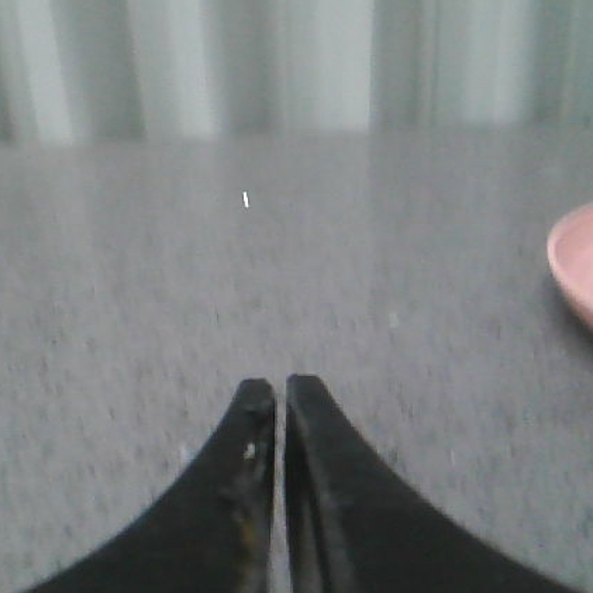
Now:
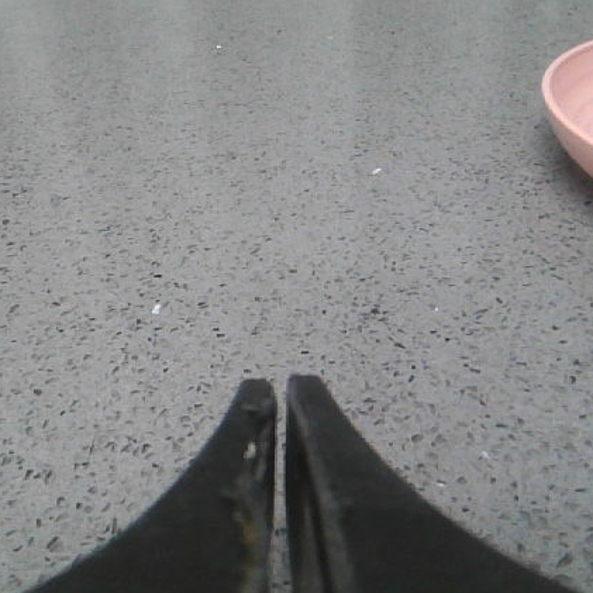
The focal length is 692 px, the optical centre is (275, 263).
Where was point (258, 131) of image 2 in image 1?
[280, 280]
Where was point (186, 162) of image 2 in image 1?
[211, 308]
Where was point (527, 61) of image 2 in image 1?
[534, 219]
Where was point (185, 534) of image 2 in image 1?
on the gripper
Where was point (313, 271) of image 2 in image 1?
hidden
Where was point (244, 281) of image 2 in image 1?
hidden
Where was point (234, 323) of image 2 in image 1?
hidden
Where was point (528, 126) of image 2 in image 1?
[537, 280]
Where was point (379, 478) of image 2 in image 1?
on the gripper
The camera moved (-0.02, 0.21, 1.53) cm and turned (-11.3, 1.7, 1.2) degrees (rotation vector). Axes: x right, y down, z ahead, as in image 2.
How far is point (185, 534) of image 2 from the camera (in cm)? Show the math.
In image 1: it moves with the camera, so can't triangulate
Depth by eye ≈ 6.6 cm
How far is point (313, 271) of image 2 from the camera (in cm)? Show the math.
In image 1: hidden, so can't triangulate
Depth by eye ≈ 23.5 cm
